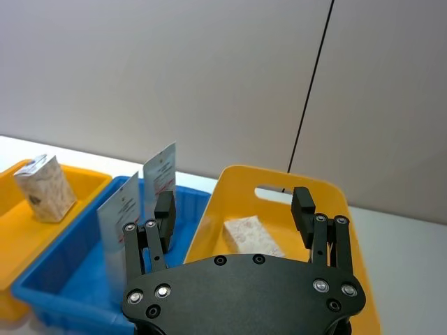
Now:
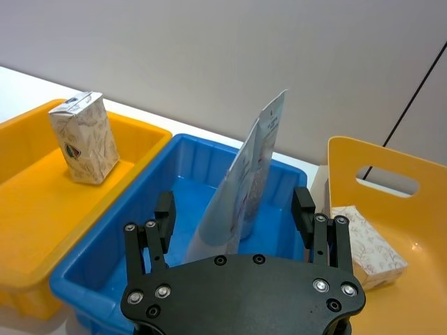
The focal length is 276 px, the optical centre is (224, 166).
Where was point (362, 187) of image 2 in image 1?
[261, 200]
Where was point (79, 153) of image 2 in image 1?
[39, 200]
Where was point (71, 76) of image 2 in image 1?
[38, 132]
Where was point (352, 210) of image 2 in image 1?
[253, 219]
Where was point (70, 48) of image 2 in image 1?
[35, 111]
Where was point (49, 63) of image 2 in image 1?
[19, 124]
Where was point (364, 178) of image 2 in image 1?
[282, 191]
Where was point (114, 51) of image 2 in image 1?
[70, 111]
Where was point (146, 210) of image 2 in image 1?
[90, 237]
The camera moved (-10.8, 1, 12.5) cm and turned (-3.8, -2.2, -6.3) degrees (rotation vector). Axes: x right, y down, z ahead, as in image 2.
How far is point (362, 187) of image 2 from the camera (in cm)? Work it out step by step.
In image 1: (261, 200)
Lens distortion: small
Corrected for the turn = (261, 200) rotated by (3.8, 2.2, 6.3) degrees = (269, 186)
Disparity in x = 269 - 362 = -93 px
Pixels from centre = 269 - 224 = 45 px
Depth = (focal length * move right - pixels from centre * move ahead) / disparity = (276 * (-10.8) - 45 * 12.5) / (-93) = (-2980.8 - 562.5) / (-93) = -3543.3 / (-93) = 38.1 cm
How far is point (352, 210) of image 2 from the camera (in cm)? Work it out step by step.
In image 1: (253, 219)
Lens distortion: small
Corrected for the turn = (253, 219) rotated by (3.8, 2.2, 6.3) degrees = (258, 204)
Disparity in x = 258 - 352 = -94 px
Pixels from centre = 258 - 224 = 34 px
Depth = (focal length * move right - pixels from centre * move ahead) / disparity = (276 * (-10.8) - 34 * 12.5) / (-94) = (-2980.8 - 425) / (-94) = -3405.8 / (-94) = 36.2 cm
